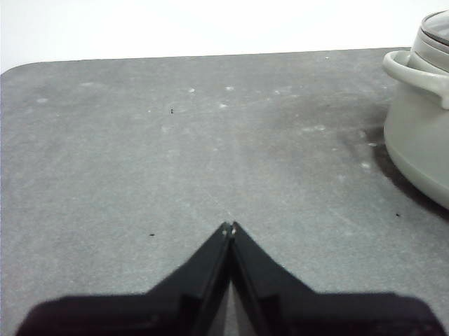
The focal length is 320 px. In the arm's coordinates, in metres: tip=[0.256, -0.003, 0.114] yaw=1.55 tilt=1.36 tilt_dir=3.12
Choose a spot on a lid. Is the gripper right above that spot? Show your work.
Lid: at (436, 24)
Spot straight below the gripper: below the picture
Offset right in the picture ≈ 0.191 m
Offset up in the picture ≈ 0.222 m
Picture right, in the arm's axes = (cos(yaw), sin(yaw)) = (cos(1.55), sin(1.55)) = (0.021, 1.000)
Picture up, in the arm's axes = (-sin(yaw), cos(yaw)) = (-1.000, 0.021)
Move = offset right × picture right + offset up × picture up = 0.191 × (0.021, 1.000) + 0.222 × (-1.000, 0.021) = (-0.218, 0.196) m
New position = tip + move = (0.256, -0.003) + (-0.218, 0.196) = (0.038, 0.193) m
Length of the move = √((-0.218)² + 0.196²) = 0.293 m
Lined up (within 0.02 m)? 0.293 ≥ 0.02, so no
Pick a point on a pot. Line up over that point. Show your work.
Pot: at (417, 122)
Spot straight below the gripper: below the picture
Offset right in the picture ≈ 0.162 m
Offset up in the picture ≈ 0.156 m
Picture right, in the arm's axes = (cos(yaw), sin(yaw)) = (cos(1.55), sin(1.55)) = (0.021, 1.000)
Picture up, in the arm's axes = (-sin(yaw), cos(yaw)) = (-1.000, 0.021)
Move = offset right × picture right + offset up × picture up = 0.162 × (0.021, 1.000) + 0.156 × (-1.000, 0.021) = (-0.153, 0.165) m
New position = tip + move = (0.256, -0.003) + (-0.153, 0.165) = (0.103, 0.162) m
Length of the move = √((-0.153)² + 0.165²) = 0.225 m
Lined up to begin with (within 0.02 m)? 0.225 ≥ 0.02, so no
